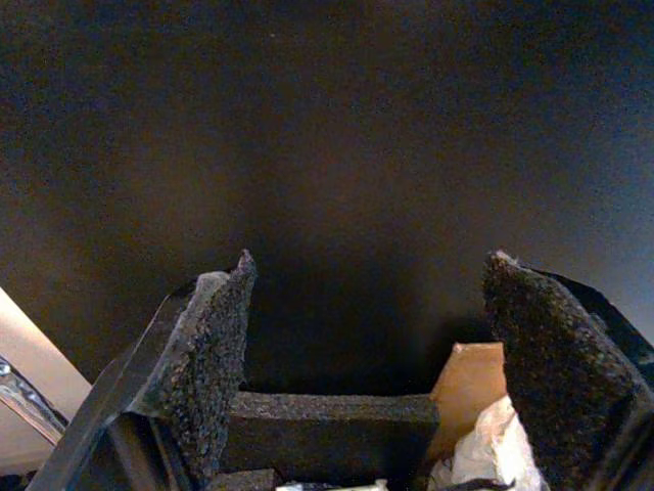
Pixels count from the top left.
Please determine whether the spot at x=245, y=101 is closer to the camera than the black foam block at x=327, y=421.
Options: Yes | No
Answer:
Yes
